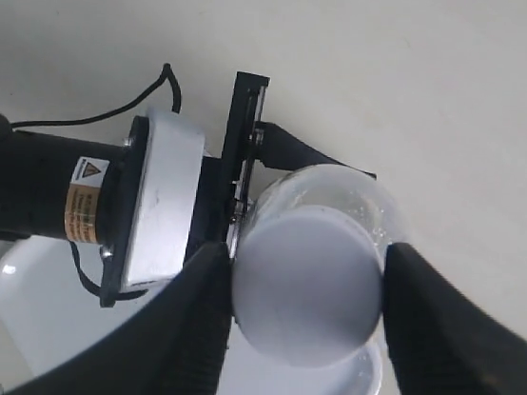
> From the wrist camera view, how far is the white bottle cap near column 306, row 284 from the fingertips (centimeters)? Number only.
2.0
